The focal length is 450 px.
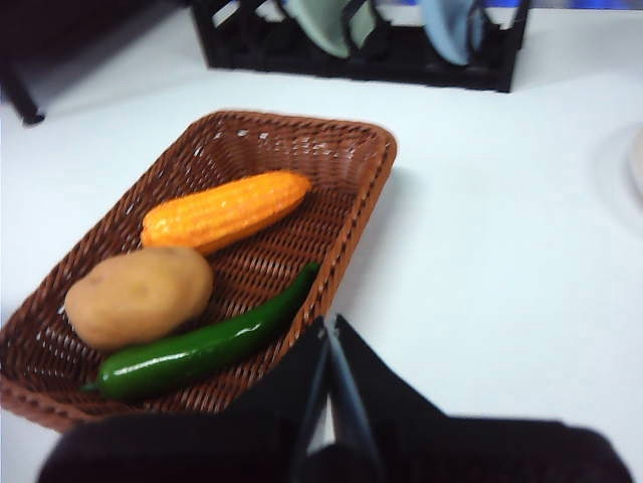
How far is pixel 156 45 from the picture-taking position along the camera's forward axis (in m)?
0.744

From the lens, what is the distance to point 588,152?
436 millimetres

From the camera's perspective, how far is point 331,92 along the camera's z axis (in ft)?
1.889

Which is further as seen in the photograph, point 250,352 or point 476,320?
point 476,320

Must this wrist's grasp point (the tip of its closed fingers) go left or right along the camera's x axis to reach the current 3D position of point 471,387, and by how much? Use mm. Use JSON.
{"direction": "right", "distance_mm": 92}

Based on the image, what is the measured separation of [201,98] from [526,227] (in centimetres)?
44.1

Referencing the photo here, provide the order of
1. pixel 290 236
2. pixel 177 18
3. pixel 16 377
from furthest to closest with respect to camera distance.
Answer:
pixel 177 18
pixel 290 236
pixel 16 377

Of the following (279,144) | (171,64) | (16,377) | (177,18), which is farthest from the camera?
(177,18)

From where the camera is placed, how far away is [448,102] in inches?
20.72

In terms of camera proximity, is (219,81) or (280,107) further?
(219,81)

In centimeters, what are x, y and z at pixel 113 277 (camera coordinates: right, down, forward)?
(-13.7, 2.3, 28.8)

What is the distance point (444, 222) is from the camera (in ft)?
1.298

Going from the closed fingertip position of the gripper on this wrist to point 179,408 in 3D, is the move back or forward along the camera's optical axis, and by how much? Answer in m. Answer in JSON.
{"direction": "forward", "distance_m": 0.153}

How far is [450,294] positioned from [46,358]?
0.281 meters

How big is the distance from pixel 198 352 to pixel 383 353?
0.409 feet

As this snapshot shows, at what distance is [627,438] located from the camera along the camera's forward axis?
0.261m

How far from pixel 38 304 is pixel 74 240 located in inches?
6.21

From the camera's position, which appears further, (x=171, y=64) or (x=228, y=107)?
(x=171, y=64)

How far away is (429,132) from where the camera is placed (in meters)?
0.490

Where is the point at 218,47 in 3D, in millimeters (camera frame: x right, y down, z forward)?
(-157, -272, 645)

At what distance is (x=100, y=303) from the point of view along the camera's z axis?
0.908ft

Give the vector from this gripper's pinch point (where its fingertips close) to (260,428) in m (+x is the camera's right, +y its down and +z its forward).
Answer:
(-0.008, -0.003, -0.077)

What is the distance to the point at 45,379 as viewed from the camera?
28.1cm

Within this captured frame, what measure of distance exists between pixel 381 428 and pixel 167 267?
0.835 ft

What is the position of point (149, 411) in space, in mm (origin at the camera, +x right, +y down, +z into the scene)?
(-113, 107, 284)

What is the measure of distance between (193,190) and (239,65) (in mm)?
308

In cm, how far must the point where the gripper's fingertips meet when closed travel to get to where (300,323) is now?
12.9
